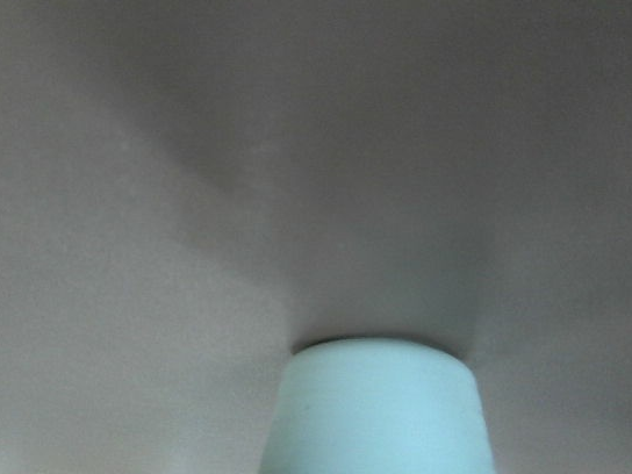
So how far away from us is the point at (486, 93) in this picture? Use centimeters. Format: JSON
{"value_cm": 7.0}
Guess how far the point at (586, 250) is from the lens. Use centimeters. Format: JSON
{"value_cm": 10.1}
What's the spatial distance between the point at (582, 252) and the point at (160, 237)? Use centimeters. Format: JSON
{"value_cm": 8.2}
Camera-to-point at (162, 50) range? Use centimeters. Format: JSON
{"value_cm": 6.8}
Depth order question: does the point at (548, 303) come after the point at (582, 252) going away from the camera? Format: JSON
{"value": true}
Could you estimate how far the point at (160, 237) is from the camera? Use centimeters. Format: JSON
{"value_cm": 10.9}
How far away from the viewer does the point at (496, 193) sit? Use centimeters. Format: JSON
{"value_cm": 8.8}
